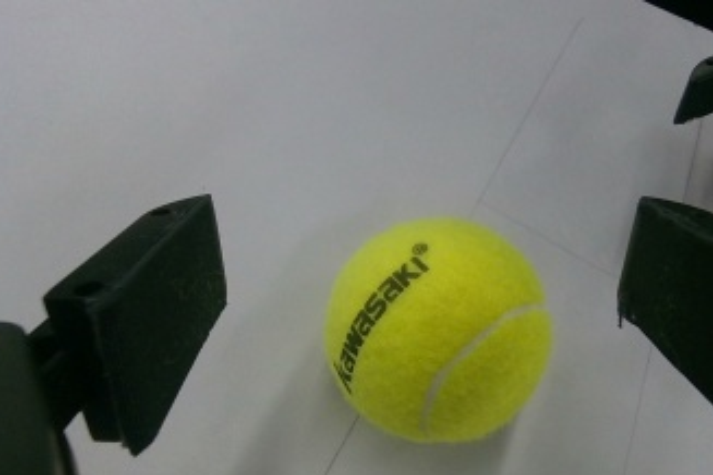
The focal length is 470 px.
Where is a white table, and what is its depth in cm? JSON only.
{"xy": [151, 112], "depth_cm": 20.6}
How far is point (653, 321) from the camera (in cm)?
8.9
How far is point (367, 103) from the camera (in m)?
0.238
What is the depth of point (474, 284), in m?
0.119
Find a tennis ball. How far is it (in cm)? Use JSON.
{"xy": [437, 327], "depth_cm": 11.4}
